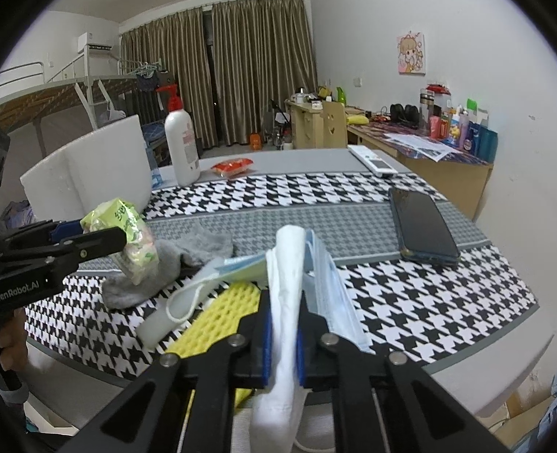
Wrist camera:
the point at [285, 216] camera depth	29.1 cm
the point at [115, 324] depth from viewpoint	15.7 cm
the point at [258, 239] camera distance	25.4 cm
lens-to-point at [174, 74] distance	283.2 cm
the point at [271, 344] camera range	7.9 cm
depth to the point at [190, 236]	26.1 cm
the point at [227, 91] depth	315.6 cm
